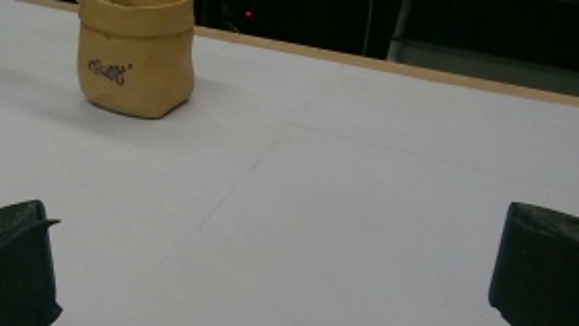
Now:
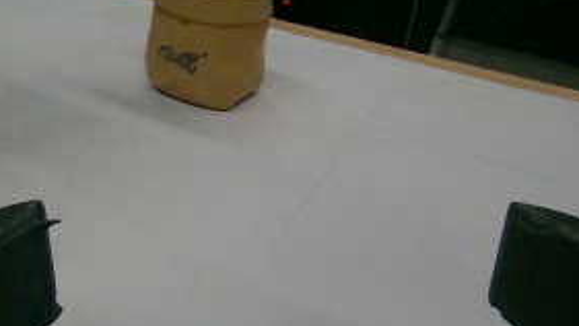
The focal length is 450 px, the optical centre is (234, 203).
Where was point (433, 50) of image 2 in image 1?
[390, 54]
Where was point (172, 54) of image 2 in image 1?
[100, 68]
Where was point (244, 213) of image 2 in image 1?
[163, 212]
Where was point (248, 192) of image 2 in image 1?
[170, 193]
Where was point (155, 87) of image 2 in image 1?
[90, 101]
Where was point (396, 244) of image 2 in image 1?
[306, 232]
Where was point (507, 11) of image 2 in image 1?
[457, 12]
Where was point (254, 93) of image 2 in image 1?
[186, 101]
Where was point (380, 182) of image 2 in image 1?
[298, 177]
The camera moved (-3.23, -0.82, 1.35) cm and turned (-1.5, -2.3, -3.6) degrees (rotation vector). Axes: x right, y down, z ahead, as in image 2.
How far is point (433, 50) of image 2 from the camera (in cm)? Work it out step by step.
In image 1: (390, 54)
Lens distortion: small
Without the rotation = (390, 54) rotated by (1.5, 2.3, 3.6) degrees = (422, 49)
Parallax in x = 422 - 433 = -11 px
Pixels from centre = 422 - 234 = 188 px
Depth = (focal length * move right - pixels from centre * move ahead) / parallax = (450 * (-3.23) - 188 * 1.35) / (-11) = (-1453.5 - 253.8) / (-11) = -1707.3 / (-11) = 155.2 cm
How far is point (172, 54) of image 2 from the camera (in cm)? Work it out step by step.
In image 1: (100, 68)
Lens distortion: small
Without the rotation = (100, 68) rotated by (1.5, 2.3, 3.6) degrees = (127, 49)
Parallax in x = 127 - 172 = -45 px
Pixels from centre = 127 - 234 = -107 px
Depth = (focal length * move right - pixels from centre * move ahead) / parallax = (450 * (-3.23) - (-107) * 1.35) / (-45) = (-1453.5 - (-144.45)) / (-45) = -1309.05 / (-45) = 29.1 cm
